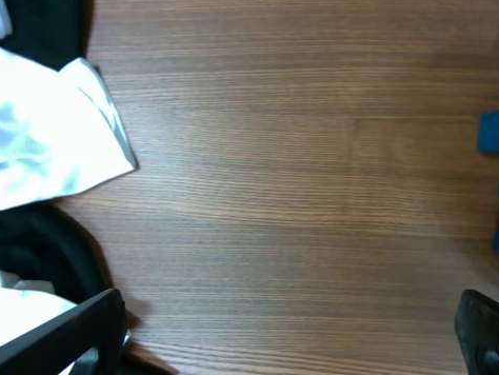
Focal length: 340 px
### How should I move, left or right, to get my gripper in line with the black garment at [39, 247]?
My answer: left.

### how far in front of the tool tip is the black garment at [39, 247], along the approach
174 mm.

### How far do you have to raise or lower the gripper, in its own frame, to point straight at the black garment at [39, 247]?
Move 108 mm down.

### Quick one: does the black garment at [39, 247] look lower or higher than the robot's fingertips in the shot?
The black garment at [39, 247] is higher in the shot.

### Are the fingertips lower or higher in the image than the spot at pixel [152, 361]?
In the image, the fingertips appear higher than the spot at pixel [152, 361].

